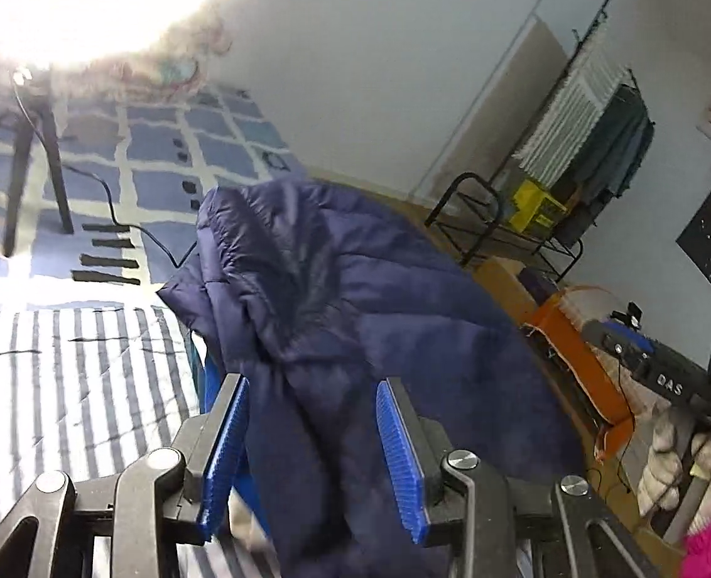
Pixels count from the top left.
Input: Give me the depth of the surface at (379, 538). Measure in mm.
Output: Approx. 157 millimeters.
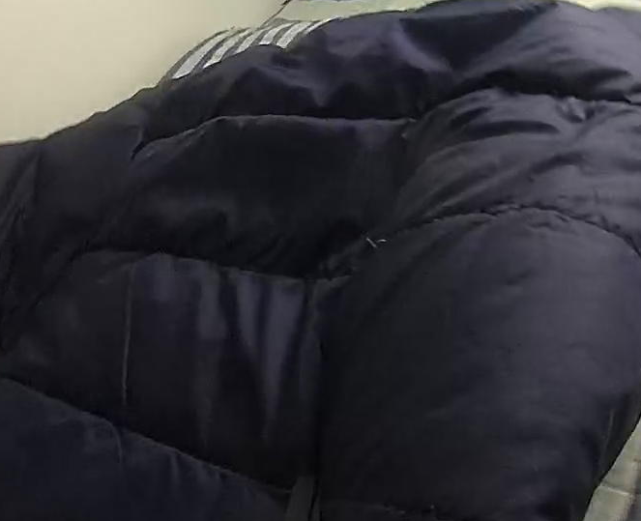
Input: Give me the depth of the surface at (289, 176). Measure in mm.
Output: Approx. 177 millimeters.
